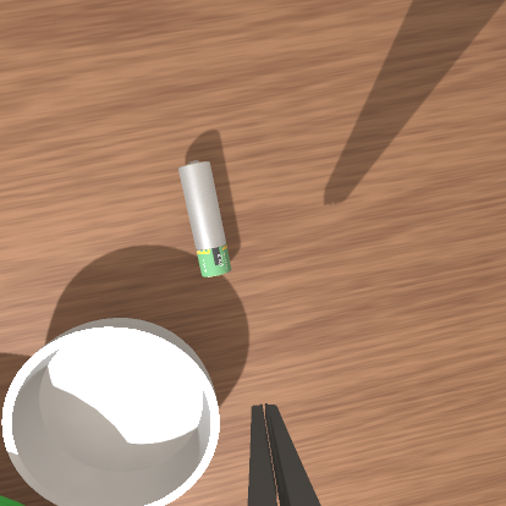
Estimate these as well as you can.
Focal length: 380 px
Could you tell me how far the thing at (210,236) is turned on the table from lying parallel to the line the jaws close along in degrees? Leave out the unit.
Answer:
81
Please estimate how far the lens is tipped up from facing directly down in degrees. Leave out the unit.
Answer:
12
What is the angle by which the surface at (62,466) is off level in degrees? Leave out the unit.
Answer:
79
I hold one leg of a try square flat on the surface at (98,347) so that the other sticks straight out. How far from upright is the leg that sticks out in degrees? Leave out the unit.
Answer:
0
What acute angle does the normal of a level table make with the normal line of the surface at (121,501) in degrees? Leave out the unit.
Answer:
88
